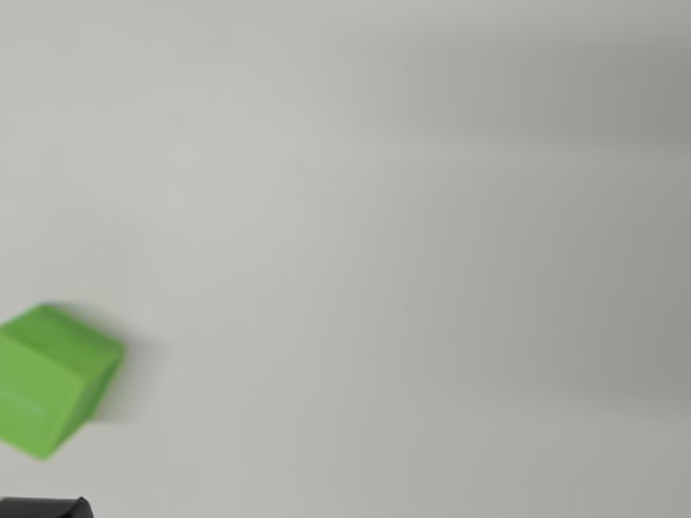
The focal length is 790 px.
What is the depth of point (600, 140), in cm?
42.3
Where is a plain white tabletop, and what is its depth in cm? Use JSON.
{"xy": [431, 250], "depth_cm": 44.2}
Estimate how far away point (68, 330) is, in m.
0.449
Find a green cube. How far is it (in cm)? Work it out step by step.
Pixel: (38, 379)
Opposite edges: (7, 441), (72, 314)
Apparent span = sqrt((72 - 7)^2 + (441 - 314)^2) = 143 px
Physical span: about 7.8 cm
Distance from the camera = focal length * physical span / apparent span = 790 * 7.8 / 143 = 43.1 cm
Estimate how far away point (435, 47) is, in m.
0.413
